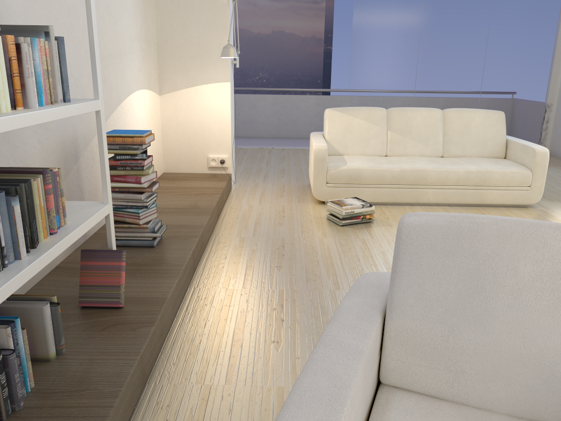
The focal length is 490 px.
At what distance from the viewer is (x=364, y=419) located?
1.25 meters

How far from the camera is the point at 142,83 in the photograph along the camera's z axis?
14.0 feet

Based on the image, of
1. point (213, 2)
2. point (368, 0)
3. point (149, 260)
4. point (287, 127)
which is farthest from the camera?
point (287, 127)

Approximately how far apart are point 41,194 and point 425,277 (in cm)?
133

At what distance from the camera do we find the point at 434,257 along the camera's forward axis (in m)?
1.32

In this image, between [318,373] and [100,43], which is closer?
[318,373]

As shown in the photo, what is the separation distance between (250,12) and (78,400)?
467 inches

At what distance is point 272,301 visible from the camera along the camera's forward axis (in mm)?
2682

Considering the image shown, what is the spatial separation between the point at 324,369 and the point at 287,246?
240 cm

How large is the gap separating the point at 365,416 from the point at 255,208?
326 cm

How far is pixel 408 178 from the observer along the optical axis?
449 cm

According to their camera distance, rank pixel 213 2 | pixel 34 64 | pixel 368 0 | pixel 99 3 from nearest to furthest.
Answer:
pixel 34 64 < pixel 99 3 < pixel 213 2 < pixel 368 0

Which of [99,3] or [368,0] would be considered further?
[368,0]

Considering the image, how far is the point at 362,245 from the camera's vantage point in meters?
3.55

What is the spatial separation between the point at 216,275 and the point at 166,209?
102 centimetres

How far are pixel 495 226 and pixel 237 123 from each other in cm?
760

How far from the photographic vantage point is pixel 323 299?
2716mm

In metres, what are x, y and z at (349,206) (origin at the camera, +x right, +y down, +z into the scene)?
(0.56, -0.03, 3.95)

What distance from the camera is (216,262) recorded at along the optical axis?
10.5 feet

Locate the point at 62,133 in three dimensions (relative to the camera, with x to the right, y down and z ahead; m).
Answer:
(-1.23, -0.43, 2.74)

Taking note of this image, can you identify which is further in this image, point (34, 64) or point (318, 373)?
point (34, 64)

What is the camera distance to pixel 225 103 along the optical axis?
16.0 ft

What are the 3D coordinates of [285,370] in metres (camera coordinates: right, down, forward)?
(0.02, 0.68, 2.07)
